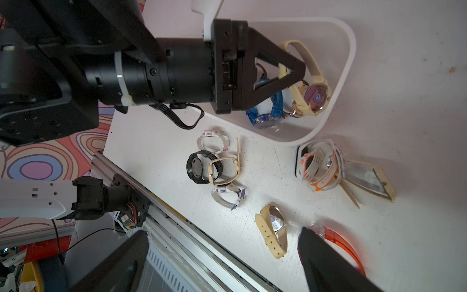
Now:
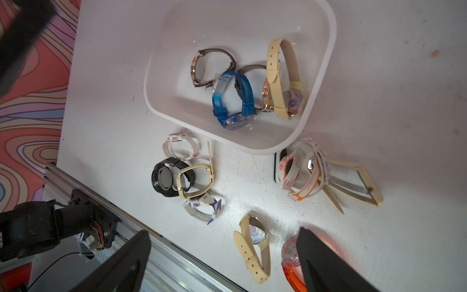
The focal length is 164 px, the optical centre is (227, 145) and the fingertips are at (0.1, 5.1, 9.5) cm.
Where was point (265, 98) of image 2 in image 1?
[292, 102]
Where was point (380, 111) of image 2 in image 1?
[398, 119]
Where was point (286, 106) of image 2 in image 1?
[308, 103]
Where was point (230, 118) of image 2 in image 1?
[260, 117]
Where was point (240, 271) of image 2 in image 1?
[257, 257]
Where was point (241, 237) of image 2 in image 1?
[261, 218]
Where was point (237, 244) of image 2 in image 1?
[258, 226]
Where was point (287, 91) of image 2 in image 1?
[311, 87]
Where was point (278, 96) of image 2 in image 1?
[298, 96]
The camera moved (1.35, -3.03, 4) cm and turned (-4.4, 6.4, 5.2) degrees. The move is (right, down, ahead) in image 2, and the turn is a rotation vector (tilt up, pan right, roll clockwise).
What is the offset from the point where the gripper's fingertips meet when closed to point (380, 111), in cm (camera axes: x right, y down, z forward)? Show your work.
Same point in image 1: (398, 119)
Lens distortion: small
Without the rotation = (398, 119) rotated by (4.4, -6.4, -5.2) degrees = (363, 96)
Parallax in x = 363 - 380 = -17 px
Pixels from centre = 363 - 227 = 136 px
Depth = (focal length × move right - pixels from centre × move ahead) / parallax = (164 × 1.35 - 136 × 4) / (-17) = (221.4 - 544) / (-17) = -322.6 / (-17) = 19.0 cm
Right of the camera ≈ 17.8 cm
Down from the camera ≈ -3.7 cm
Offset = (right, down, depth) - fingertips = (17.8, -3.7, 19.0) - (0.1, 5.1, 9.5) = (17.7, -8.8, 9.5) cm
Between the fingers? no
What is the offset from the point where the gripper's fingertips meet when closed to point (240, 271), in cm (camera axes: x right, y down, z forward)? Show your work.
Same point in image 1: (257, 257)
Lens distortion: small
Without the rotation = (257, 257) rotated by (4.4, -6.4, -5.2) degrees = (246, 236)
Parallax in y = 236 - 271 = -35 px
Pixels from centre = 236 - 145 = 91 px
Depth = (focal length × move down - pixels from centre × move ahead) / parallax = (164 × (-3.03) - 91 × 4) / (-35) = (-496.92 - 364) / (-35) = -860.92 / (-35) = 24.6 cm
Right of the camera ≈ 1.9 cm
Down from the camera ≈ 17.7 cm
Offset = (right, down, depth) - fingertips = (1.9, 17.7, 24.6) - (0.1, 5.1, 9.5) = (1.8, 12.6, 15.1) cm
Between the fingers? no
